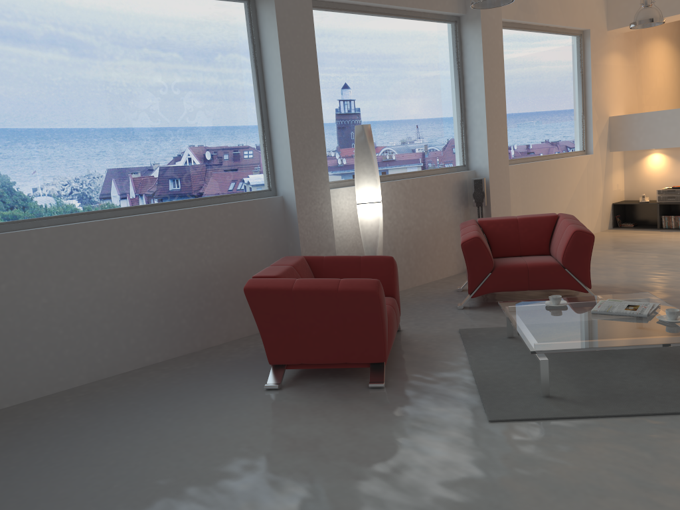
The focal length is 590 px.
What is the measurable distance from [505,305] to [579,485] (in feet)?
6.41

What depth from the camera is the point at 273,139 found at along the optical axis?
5384 mm

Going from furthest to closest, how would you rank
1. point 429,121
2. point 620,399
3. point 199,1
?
point 429,121, point 199,1, point 620,399

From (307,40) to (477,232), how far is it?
2.33 meters

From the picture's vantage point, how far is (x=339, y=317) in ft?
12.7

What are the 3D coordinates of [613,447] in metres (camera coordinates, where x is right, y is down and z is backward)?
(1.31, 0.92, -2.82)

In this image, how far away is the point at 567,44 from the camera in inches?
332

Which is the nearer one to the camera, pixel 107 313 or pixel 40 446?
pixel 40 446

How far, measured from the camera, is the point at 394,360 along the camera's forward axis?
4309 mm

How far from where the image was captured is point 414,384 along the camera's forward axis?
3830 mm

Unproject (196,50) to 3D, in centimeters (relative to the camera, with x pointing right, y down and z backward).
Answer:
(-121, -171, -494)

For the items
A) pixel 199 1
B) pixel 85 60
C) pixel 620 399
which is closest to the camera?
pixel 620 399

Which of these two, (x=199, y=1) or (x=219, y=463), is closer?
(x=219, y=463)

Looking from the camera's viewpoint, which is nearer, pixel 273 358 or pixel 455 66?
pixel 273 358

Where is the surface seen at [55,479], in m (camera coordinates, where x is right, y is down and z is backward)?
(-1.46, 1.16, -3.03)

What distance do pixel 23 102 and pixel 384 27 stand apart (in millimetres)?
3665

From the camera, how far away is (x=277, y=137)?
209 inches

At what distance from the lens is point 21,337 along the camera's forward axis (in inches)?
163

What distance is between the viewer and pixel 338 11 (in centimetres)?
584

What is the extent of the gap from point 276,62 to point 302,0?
601 mm

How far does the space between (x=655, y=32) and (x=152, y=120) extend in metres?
8.89

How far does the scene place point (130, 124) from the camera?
4.64 m

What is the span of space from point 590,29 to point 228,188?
631 cm
